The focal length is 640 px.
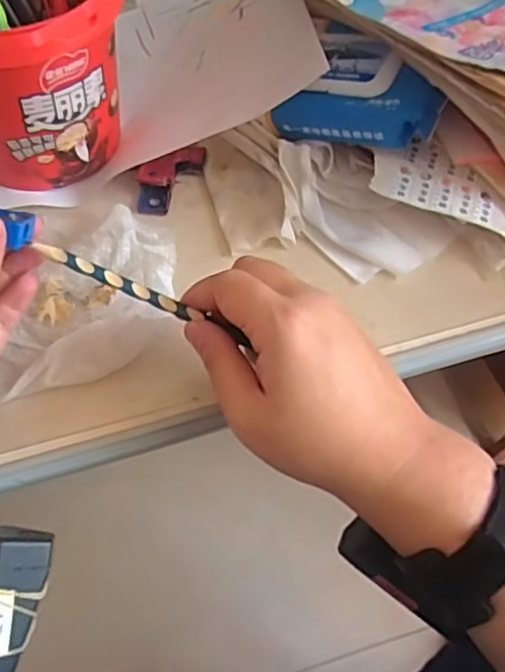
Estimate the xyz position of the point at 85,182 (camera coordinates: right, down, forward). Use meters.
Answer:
(-0.115, -0.107, 0.427)

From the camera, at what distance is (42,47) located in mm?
319

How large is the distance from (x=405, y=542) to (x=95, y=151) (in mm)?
306

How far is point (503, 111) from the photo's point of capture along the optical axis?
1.073 ft

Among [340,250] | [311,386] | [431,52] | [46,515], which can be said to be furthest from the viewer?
[46,515]

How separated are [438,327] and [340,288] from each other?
6.2 cm

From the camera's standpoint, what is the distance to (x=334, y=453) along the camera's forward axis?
27.5cm

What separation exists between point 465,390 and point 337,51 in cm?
61.7

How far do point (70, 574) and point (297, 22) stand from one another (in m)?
0.679

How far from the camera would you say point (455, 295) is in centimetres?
40.1

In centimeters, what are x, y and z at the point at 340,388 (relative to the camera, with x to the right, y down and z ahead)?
(3.7, 2.1, 27.6)

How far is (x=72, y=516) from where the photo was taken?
31.96 inches

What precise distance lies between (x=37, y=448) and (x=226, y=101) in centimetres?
25.1

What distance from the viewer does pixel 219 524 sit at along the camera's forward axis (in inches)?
33.44

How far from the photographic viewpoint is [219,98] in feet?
1.385

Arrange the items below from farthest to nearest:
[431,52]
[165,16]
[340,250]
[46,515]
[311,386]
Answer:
[46,515]
[165,16]
[340,250]
[431,52]
[311,386]

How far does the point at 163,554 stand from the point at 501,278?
1.956 ft

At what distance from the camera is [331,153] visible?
422 millimetres

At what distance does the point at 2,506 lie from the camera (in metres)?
0.771

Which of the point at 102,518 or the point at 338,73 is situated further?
the point at 102,518

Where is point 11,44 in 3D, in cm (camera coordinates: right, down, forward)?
(-12.7, -15.4, 31.7)

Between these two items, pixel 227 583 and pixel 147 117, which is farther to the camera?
pixel 227 583
